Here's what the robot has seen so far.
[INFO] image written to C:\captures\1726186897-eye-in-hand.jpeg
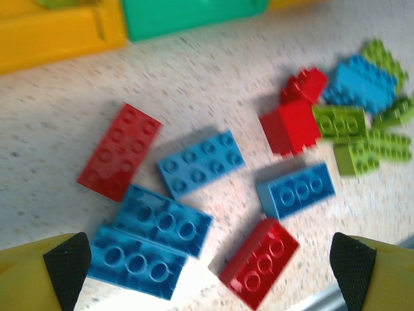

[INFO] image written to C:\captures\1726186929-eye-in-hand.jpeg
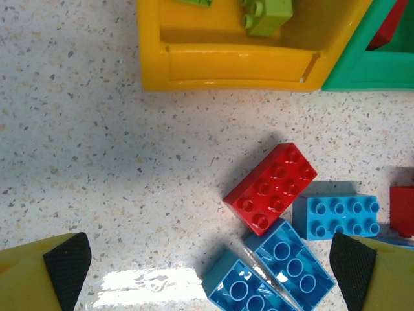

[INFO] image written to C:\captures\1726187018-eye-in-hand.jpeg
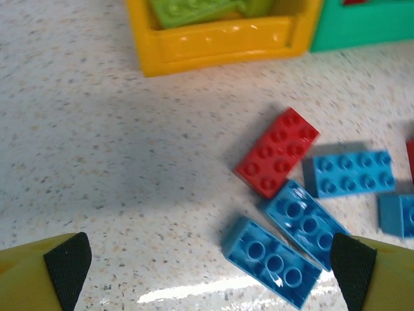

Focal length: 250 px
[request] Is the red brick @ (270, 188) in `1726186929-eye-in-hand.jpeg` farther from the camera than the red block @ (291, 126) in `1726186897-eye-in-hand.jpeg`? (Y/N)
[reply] N
